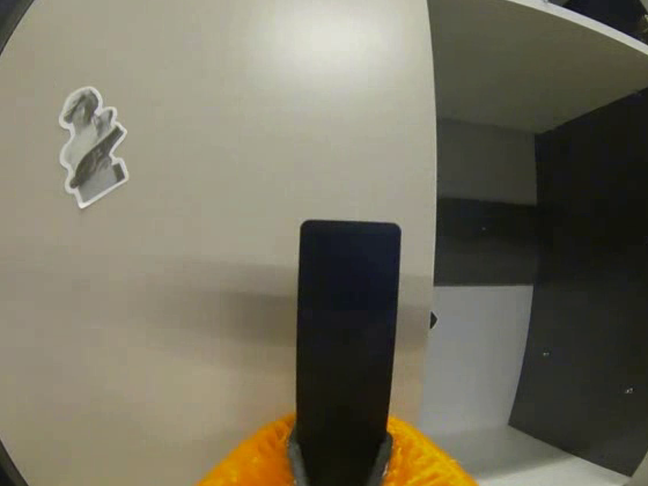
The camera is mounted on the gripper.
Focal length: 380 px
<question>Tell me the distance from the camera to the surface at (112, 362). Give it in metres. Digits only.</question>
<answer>0.124</answer>
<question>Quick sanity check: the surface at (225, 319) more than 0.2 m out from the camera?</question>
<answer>No</answer>
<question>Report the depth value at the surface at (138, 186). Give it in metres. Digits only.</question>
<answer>0.126</answer>
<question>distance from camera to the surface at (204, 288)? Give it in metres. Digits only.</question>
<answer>0.127</answer>
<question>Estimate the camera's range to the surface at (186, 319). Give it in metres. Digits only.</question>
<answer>0.126</answer>
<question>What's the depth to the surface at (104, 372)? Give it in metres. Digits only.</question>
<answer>0.124</answer>
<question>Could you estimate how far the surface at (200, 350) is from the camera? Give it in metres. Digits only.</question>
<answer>0.127</answer>
